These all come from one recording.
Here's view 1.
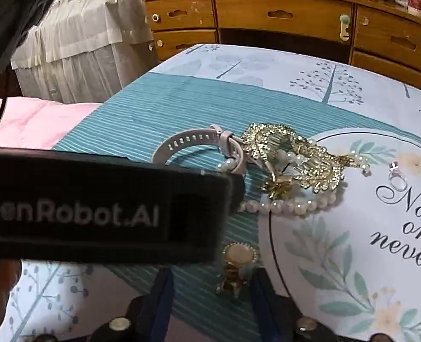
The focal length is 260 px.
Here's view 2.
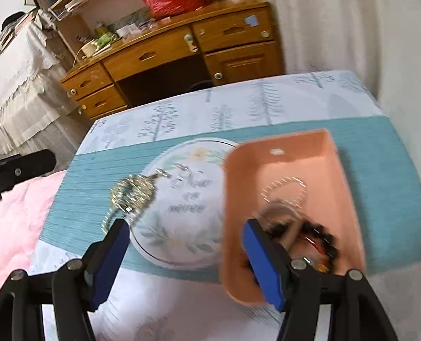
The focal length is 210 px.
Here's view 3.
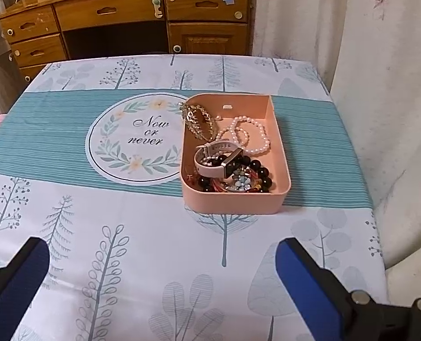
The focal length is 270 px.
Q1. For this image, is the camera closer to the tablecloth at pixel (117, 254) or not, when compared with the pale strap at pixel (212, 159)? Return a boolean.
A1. True

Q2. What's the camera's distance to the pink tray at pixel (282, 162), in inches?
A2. The pink tray at pixel (282, 162) is at a depth of 12.9 inches.

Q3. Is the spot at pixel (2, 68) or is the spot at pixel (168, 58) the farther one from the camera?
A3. In terms of distance to the camera, between the spot at pixel (2, 68) and the spot at pixel (168, 58) the larger belongs to the spot at pixel (2, 68).

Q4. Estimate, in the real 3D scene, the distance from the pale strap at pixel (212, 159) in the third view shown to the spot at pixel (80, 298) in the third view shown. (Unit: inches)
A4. The pale strap at pixel (212, 159) in the third view shown and the spot at pixel (80, 298) in the third view shown are 9.4 inches apart.

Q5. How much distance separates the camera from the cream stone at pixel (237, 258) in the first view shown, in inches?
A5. The z-distance from the camera to the cream stone at pixel (237, 258) in the first view shown is 5.1 inches.

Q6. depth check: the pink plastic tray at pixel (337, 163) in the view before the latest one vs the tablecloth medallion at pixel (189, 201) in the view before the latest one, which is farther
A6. For the pink plastic tray at pixel (337, 163) in the view before the latest one versus the tablecloth medallion at pixel (189, 201) in the view before the latest one, the deeper object is the tablecloth medallion.

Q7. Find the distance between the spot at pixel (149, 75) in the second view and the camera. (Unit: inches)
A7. The distance from the camera to the spot at pixel (149, 75) in the second view is 49.1 inches.

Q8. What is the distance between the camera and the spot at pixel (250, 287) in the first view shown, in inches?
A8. The spot at pixel (250, 287) in the first view shown sits 4.6 inches from the camera.

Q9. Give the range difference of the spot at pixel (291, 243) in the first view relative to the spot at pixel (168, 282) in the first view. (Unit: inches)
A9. Taking the spot at pixel (168, 282) in the first view as the reference, the spot at pixel (291, 243) in the first view is farther away by 1.3 inches.

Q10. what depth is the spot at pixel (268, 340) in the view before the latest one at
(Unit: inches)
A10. From where the picture was taken, the spot at pixel (268, 340) in the view before the latest one is about 6.0 inches away.

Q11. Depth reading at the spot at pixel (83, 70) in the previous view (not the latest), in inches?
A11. In camera coordinates, the spot at pixel (83, 70) in the previous view (not the latest) has a depth of 35.2 inches.

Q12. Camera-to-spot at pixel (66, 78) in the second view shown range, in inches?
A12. The range from the camera to the spot at pixel (66, 78) in the second view shown is 36.1 inches.

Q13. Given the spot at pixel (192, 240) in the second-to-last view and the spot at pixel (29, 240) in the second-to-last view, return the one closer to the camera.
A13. Checking the spot at pixel (192, 240) in the second-to-last view against the spot at pixel (29, 240) in the second-to-last view, the one with less depth is the spot at pixel (192, 240) in the second-to-last view.

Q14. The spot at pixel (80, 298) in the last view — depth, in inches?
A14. From where the picture was taken, the spot at pixel (80, 298) in the last view is about 9.8 inches away.

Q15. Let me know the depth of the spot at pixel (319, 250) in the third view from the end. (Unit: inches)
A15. In camera coordinates, the spot at pixel (319, 250) in the third view from the end has a depth of 5.1 inches.

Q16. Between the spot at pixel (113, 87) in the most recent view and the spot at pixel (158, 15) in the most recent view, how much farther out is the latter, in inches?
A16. The offset in depth of the spot at pixel (158, 15) in the most recent view relative to the spot at pixel (113, 87) in the most recent view is 18.2 inches.

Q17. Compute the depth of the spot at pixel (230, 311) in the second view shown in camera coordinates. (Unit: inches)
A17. The spot at pixel (230, 311) in the second view shown has a depth from the camera of 7.1 inches.

